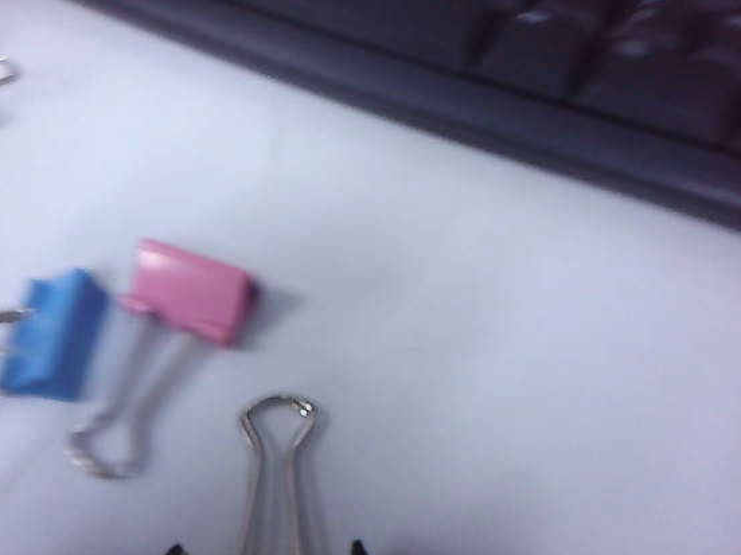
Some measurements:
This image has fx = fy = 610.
Looking from the camera, where would a wedge on the pink clip @ (194, 293) stop it from drifting sideways into the blue clip @ (50, 348), left or right?
1. right
2. left
-> 2. left
Pulling the blue clip @ (50, 348) to centre it in the picture: is the trailing edge its left or right side?
1. left
2. right
-> 1. left
To protect a centred gripper from the pink clip @ (194, 293), on which side should a bumper pad go, left or right?
1. left
2. right
-> 1. left
